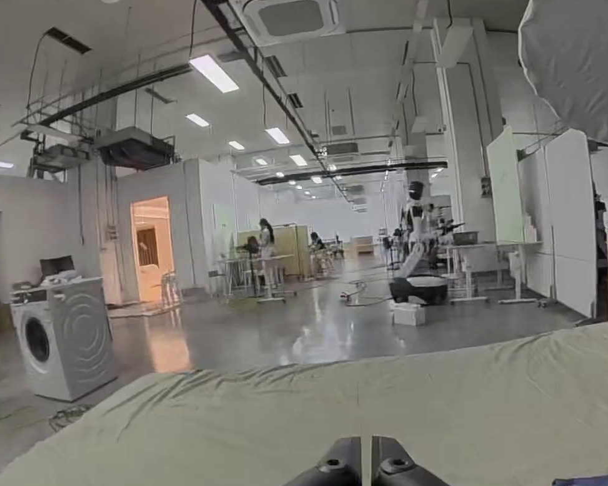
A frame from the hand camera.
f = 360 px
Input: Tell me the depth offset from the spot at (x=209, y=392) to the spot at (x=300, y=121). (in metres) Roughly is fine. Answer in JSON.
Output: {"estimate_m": 6.7}
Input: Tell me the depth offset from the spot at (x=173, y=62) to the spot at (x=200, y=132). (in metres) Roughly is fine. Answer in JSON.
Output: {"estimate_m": 1.5}
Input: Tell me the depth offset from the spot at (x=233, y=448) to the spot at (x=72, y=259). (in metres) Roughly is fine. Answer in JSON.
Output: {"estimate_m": 5.9}
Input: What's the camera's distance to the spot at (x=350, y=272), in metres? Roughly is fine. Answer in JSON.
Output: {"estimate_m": 6.9}
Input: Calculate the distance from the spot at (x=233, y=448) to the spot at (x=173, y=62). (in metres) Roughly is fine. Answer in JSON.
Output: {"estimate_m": 7.2}
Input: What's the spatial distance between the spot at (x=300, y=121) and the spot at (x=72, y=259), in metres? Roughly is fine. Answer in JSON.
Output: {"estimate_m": 5.7}
